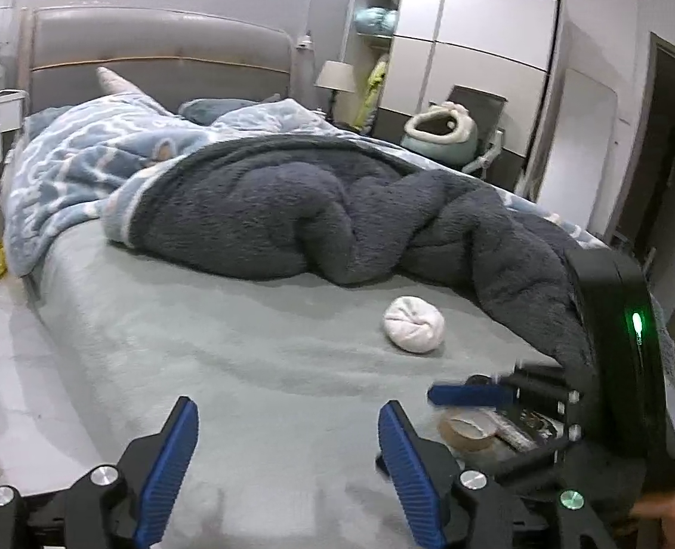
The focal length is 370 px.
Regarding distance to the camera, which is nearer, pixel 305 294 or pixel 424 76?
pixel 305 294

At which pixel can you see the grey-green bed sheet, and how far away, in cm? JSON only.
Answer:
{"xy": [259, 346], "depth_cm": 35.2}

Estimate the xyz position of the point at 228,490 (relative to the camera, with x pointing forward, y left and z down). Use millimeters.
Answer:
(231, 77, 161)

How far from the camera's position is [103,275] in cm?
41.6

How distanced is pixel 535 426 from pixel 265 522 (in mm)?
263

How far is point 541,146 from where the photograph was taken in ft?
6.45

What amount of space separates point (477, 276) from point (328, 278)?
222mm

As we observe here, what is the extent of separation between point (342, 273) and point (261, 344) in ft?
0.58

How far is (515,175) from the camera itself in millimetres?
2040

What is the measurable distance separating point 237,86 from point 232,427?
1.93 metres

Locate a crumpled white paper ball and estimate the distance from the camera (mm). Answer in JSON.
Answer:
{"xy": [414, 325], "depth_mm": 391}

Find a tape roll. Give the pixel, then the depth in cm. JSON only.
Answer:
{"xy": [468, 433], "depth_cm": 28.2}

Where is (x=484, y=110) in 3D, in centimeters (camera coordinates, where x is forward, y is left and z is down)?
(191.3, -90.1, -98.3)

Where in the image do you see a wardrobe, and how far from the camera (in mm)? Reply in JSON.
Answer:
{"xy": [468, 66], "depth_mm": 1988}

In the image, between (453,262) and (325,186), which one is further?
(453,262)

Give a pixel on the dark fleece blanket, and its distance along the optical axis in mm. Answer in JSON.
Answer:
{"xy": [318, 215], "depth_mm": 446}

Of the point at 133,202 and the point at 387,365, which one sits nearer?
the point at 387,365

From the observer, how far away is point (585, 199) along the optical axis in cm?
211.2

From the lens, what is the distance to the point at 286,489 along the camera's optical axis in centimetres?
23.1

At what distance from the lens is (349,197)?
1.874 ft

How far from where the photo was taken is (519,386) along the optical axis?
0.687 ft

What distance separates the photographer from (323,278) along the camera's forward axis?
0.51 meters
